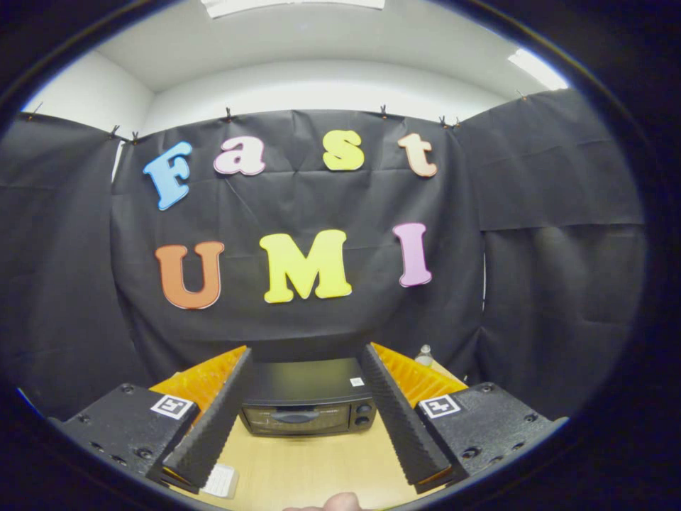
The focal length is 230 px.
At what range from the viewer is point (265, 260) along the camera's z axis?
87.6 centimetres

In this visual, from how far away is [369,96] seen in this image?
3.863 feet

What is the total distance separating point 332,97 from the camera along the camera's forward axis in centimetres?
112.0

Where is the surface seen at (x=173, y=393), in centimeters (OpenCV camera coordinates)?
(-7.2, 7.1, 6.5)

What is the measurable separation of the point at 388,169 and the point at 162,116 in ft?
4.796

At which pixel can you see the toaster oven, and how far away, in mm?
(308,401), 413 mm

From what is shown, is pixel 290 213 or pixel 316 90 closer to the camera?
pixel 290 213

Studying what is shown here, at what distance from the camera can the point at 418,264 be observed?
0.978 metres

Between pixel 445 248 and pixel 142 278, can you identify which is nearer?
pixel 142 278

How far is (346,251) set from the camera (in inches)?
37.66

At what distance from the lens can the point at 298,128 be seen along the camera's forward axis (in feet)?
3.335

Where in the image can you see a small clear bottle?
(424, 355)

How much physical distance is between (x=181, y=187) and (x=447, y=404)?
3.827 feet

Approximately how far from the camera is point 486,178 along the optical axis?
3.293ft

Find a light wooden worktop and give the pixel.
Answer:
(304, 468)

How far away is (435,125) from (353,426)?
5.619 feet

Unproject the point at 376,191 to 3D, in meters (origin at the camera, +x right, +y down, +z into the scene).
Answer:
(0.174, -0.345, 1.049)

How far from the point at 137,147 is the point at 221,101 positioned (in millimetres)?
599

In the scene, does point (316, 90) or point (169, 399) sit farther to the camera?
point (316, 90)

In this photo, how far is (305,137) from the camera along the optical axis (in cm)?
101.7
